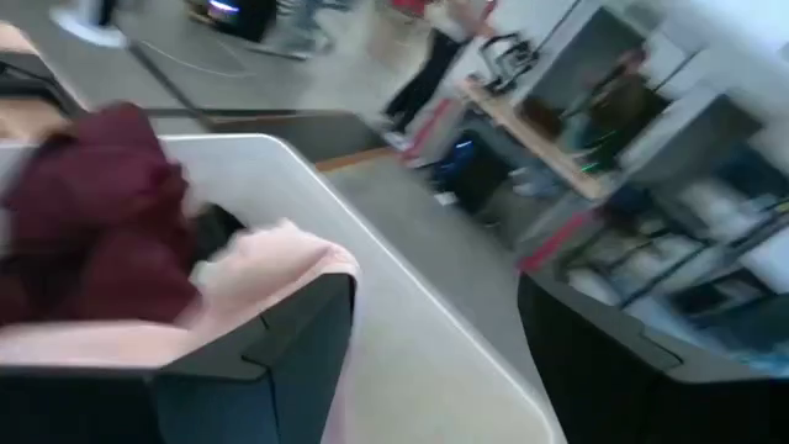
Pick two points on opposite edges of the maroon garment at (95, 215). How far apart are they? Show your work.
True span ≈ 12.6 cm
Edge pixels: (94, 114), (98, 319)
Span in pixels = sqrt((98 - 94)^2 + (319 - 114)^2) = 205 px
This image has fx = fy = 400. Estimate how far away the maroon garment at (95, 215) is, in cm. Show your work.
Depth = focal length * true span / span in pixels = 400 * 12.6 / 205 = 24.6 cm
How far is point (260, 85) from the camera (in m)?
2.78
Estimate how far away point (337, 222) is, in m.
0.38
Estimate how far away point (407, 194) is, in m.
3.00
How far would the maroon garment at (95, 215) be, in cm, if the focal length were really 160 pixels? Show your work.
Depth = focal length * true span / span in pixels = 160 * 12.6 / 205 = 9.8 cm
